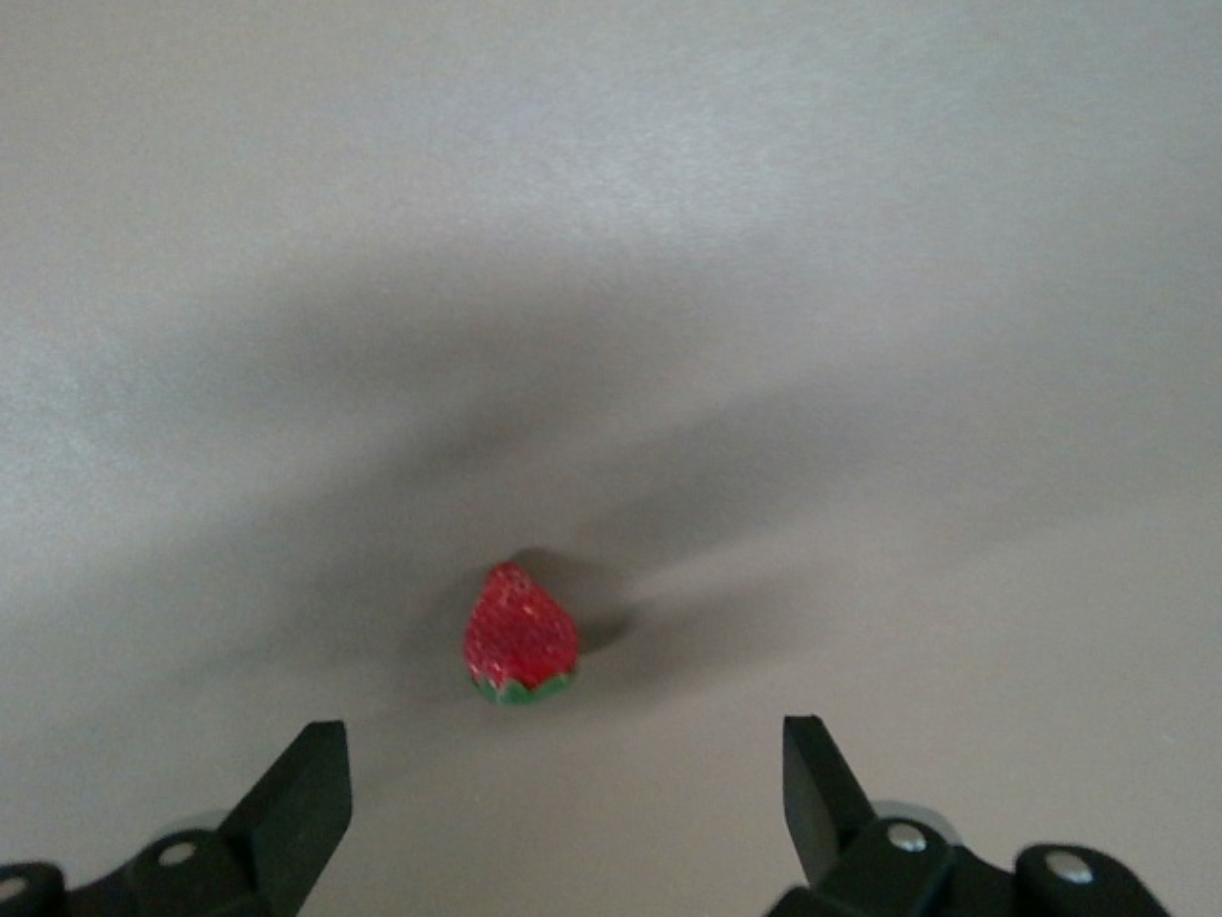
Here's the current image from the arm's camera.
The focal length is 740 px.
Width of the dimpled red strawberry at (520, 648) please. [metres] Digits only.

0.03

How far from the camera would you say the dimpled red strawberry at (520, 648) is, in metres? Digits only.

0.19

